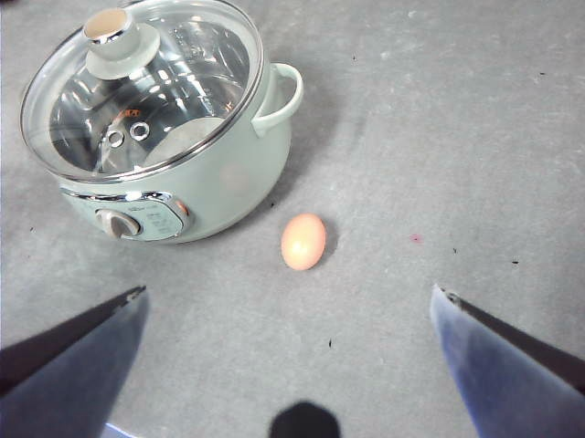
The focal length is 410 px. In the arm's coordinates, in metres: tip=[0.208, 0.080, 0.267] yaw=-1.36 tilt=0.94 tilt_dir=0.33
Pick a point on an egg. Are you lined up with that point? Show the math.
Egg: pixel (303, 239)
Where the gripper would land, going straight down: (345, 407)
Gap right in the image: about -0.030 m
Gap up in the image: about 0.140 m
Image right, in the arm's axes = (cos(yaw), sin(yaw)) = (cos(-1.36), sin(-1.36)) = (0.209, -0.978)
Image up, in the arm's axes = (-sin(yaw), cos(yaw)) = (0.978, 0.209)
Move = gap right * image right + gap up * image up = -0.030 * (0.209, -0.978) + 0.140 * (0.978, 0.209) = (0.131, 0.059) m
Target = tip + move = (0.208, 0.080) + (0.131, 0.059) = (0.339, 0.139) m
Length of the move = sqrt(0.131^2 + 0.059^2) = 0.144 m
Lined up (within 0.02 m)? 0.144 >= 0.02, so no
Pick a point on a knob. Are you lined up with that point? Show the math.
Knob: pixel (116, 224)
Where the gripper would land, going straight down: (345, 407)
Gap right in the image: about -0.191 m
Gap up in the image: about 0.140 m
Image right, in the arm's axes = (cos(yaw), sin(yaw)) = (cos(-1.36), sin(-1.36)) = (0.209, -0.978)
Image up, in the arm's axes = (-sin(yaw), cos(yaw)) = (0.978, 0.209)
Move = gap right * image right + gap up * image up = -0.191 * (0.209, -0.978) + 0.140 * (0.978, 0.209) = (0.097, 0.216) m
Target = tip + move = (0.208, 0.080) + (0.097, 0.216) = (0.305, 0.296) m
Length of the move = sqrt(0.097^2 + 0.216^2) = 0.237 m
Lined up (within 0.02 m)? 0.237 >= 0.02, so no
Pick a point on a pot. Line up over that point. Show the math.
Pot: pixel (155, 116)
Where the gripper would land, going straight down: (345, 407)
Gap right in the image: about -0.203 m
Gap up in the image: about 0.307 m
Image right, in the arm's axes = (cos(yaw), sin(yaw)) = (cos(-1.36), sin(-1.36)) = (0.209, -0.978)
Image up, in the arm's axes = (-sin(yaw), cos(yaw)) = (0.978, 0.209)
Move = gap right * image right + gap up * image up = -0.203 * (0.209, -0.978) + 0.307 * (0.978, 0.209) = (0.258, 0.263) m
Target = tip + move = (0.208, 0.080) + (0.258, 0.263) = (0.466, 0.343) m
Length of the move = sqrt(0.258^2 + 0.263^2) = 0.368 m
Lined up before the move (within 0.02 m)? 0.368 >= 0.02, so no
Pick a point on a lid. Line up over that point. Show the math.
Lid: pixel (149, 82)
Where the gripper would land, going straight down: (345, 407)
Gap right in the image: about -0.197 m
Gap up in the image: about 0.322 m
Image right, in the arm's axes = (cos(yaw), sin(yaw)) = (cos(-1.36), sin(-1.36)) = (0.209, -0.978)
Image up, in the arm's axes = (-sin(yaw), cos(yaw)) = (0.978, 0.209)
Move = gap right * image right + gap up * image up = -0.197 * (0.209, -0.978) + 0.322 * (0.978, 0.209) = (0.274, 0.260) m
Target = tip + move = (0.208, 0.080) + (0.274, 0.260) = (0.482, 0.340) m
Length of the move = sqrt(0.274^2 + 0.260^2) = 0.378 m
Lined up before the move (within 0.02 m)? 0.378 >= 0.02, so no
